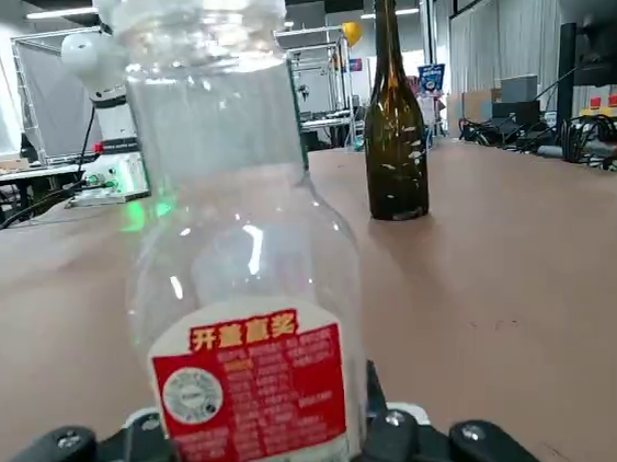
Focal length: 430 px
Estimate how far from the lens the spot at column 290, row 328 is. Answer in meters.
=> I'd estimate 0.093 meters.
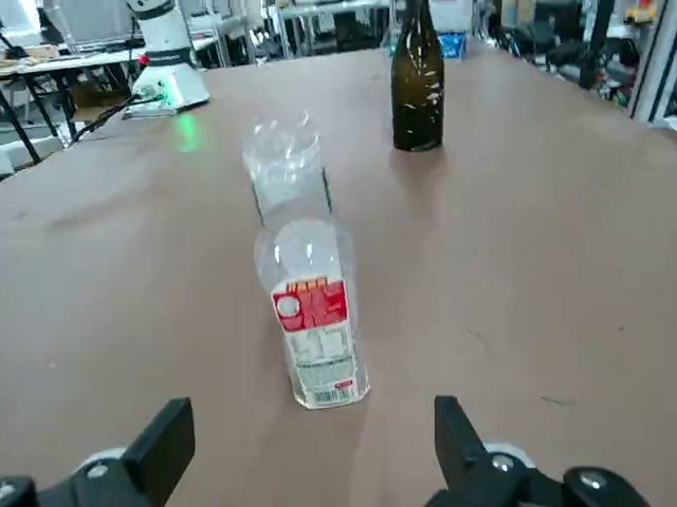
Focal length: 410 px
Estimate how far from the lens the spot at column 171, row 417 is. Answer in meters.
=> I'd estimate 0.122 meters.
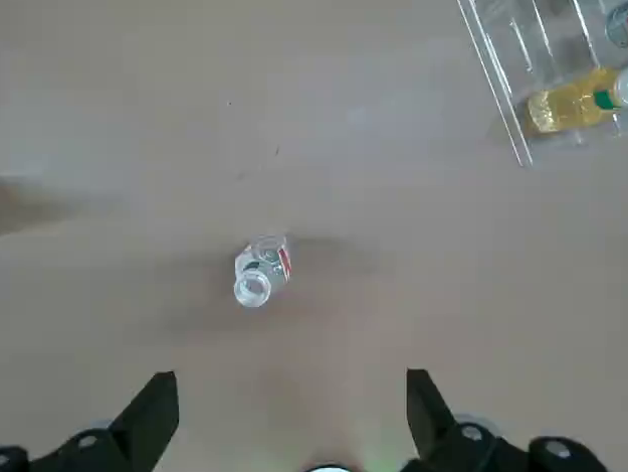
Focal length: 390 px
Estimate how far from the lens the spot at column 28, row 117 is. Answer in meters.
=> I'd estimate 0.599 meters.
